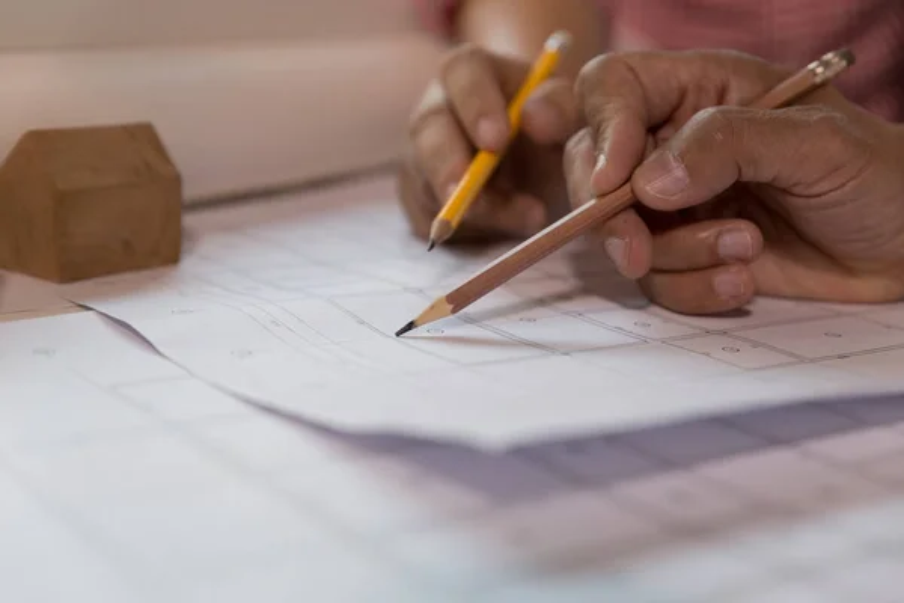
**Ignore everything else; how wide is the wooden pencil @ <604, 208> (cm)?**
0.8 cm.

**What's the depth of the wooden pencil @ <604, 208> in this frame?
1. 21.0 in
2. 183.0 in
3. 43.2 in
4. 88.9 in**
1.

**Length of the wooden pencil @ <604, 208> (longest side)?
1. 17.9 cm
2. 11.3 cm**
1.

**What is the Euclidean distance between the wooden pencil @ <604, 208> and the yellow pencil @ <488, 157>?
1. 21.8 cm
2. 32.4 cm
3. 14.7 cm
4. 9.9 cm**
4.

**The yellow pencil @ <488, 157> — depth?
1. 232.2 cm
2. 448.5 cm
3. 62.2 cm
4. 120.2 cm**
3.

